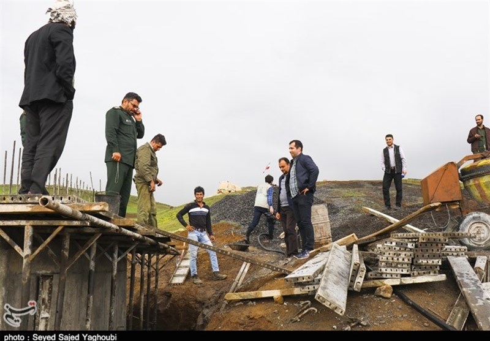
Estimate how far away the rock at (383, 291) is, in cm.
735.2
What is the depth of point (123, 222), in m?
6.60
